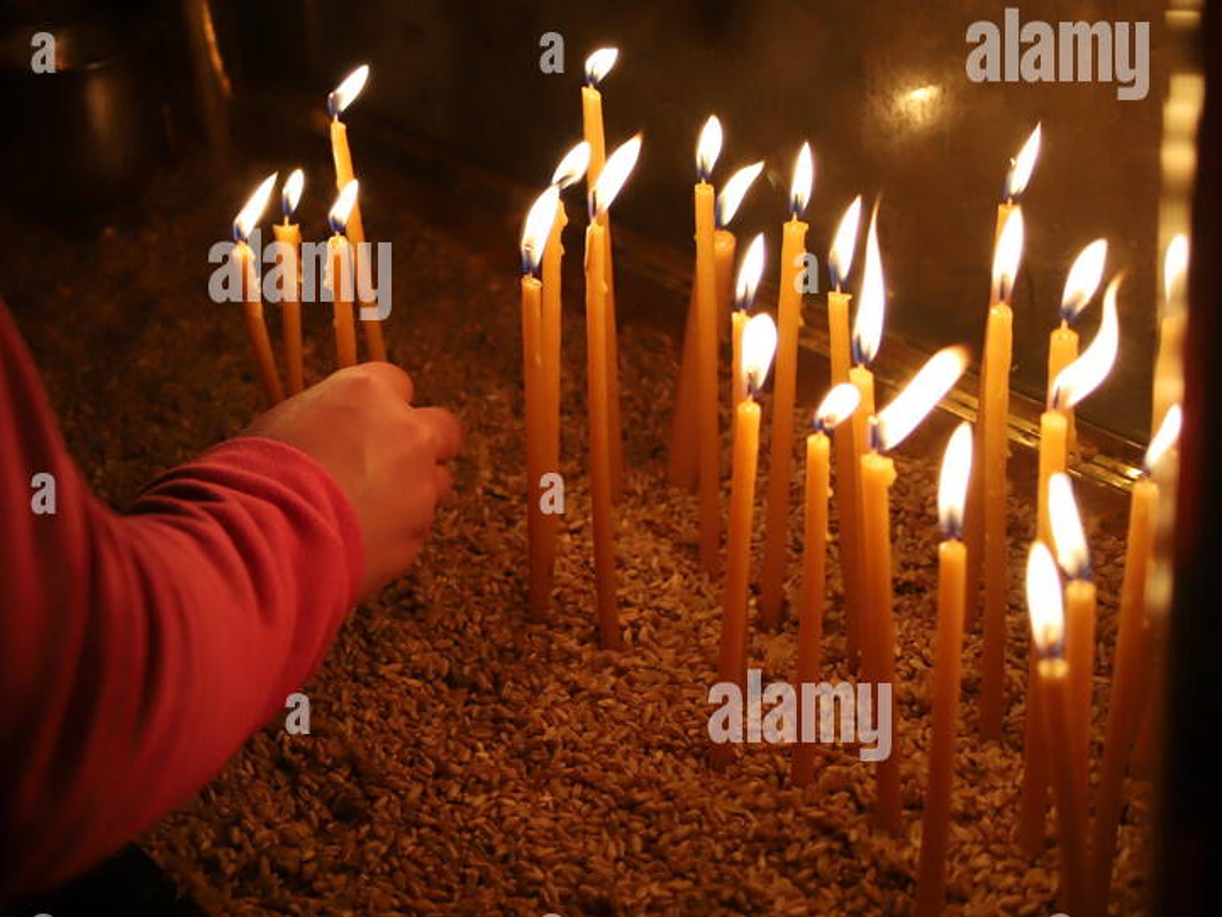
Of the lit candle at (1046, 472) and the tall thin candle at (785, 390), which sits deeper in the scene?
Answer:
the tall thin candle
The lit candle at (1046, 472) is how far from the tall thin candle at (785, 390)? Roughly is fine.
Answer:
17 cm
